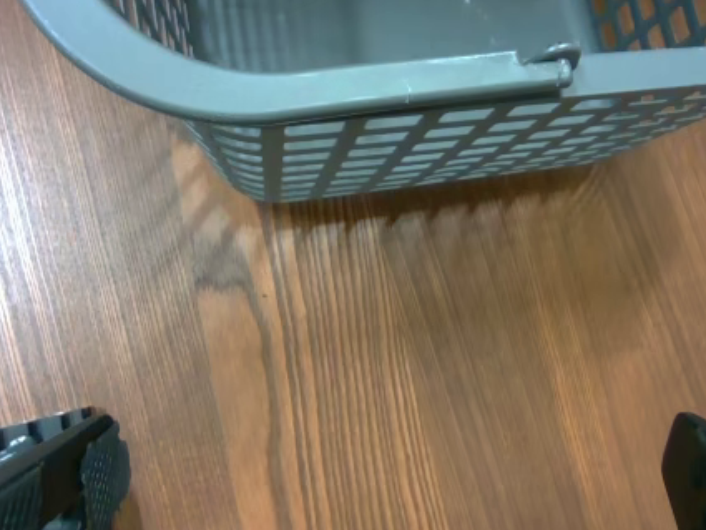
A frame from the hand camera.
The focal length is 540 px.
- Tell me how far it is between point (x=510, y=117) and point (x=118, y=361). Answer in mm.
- 325 mm.
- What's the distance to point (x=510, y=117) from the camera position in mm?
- 256 mm.
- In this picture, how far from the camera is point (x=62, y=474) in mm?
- 82 mm.
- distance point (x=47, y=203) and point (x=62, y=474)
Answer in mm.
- 395 mm.
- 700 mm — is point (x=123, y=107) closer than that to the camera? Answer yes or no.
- Yes.
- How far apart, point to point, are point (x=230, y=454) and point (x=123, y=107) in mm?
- 284 mm.
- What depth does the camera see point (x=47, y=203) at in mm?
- 422 mm.
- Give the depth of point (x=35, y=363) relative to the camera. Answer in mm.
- 402 mm.
